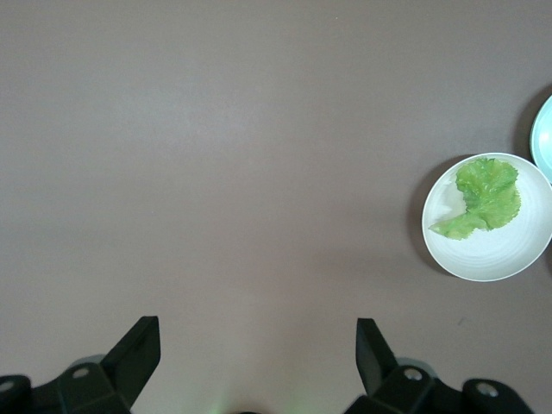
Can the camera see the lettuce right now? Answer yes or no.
yes

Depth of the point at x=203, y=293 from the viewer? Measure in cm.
65 centimeters

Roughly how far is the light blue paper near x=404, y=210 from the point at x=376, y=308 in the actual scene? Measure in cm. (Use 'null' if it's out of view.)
null

